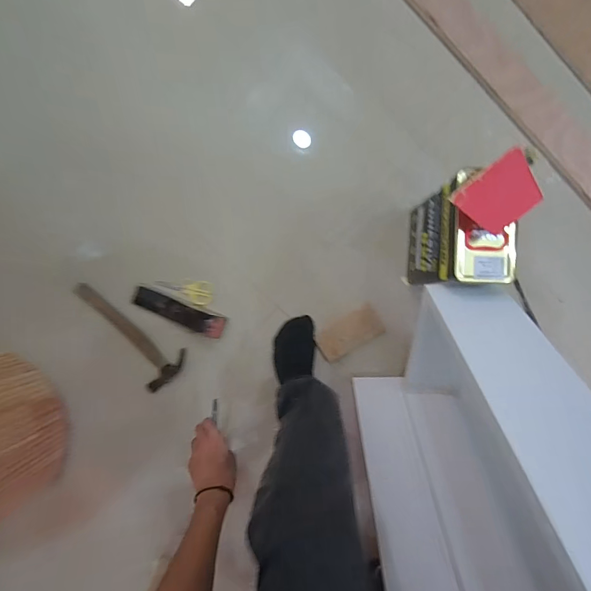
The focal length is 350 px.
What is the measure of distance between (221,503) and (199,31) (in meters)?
1.414

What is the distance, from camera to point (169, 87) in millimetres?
1286

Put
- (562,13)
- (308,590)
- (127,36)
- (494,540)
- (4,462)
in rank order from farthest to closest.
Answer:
(127,36), (562,13), (4,462), (494,540), (308,590)

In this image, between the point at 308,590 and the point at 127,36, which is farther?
the point at 127,36

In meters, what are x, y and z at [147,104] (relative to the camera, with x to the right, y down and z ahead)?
(-0.532, -0.688, 1.267)

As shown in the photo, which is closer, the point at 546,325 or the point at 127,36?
the point at 546,325

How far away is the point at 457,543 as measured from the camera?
1.575 feet

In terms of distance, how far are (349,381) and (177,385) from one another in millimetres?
376

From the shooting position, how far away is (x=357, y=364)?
2.471 feet

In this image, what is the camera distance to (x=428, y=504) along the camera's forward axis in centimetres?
53.0

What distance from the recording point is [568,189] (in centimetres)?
72.2

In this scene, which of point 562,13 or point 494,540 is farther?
point 562,13

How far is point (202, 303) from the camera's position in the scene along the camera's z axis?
2.497ft

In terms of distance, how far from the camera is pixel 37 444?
70.2 centimetres

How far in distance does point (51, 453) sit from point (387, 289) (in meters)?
0.792

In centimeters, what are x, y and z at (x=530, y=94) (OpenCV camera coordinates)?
(47.8, -40.9, 71.5)

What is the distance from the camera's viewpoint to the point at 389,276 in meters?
0.750

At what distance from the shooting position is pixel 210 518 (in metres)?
0.470

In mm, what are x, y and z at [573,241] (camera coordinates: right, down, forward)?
(570, -110, 721)

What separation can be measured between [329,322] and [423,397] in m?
0.235

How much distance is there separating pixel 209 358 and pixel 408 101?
0.666 meters

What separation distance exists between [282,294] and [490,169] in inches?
17.36

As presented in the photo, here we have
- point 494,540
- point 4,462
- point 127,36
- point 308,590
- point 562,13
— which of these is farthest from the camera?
point 127,36
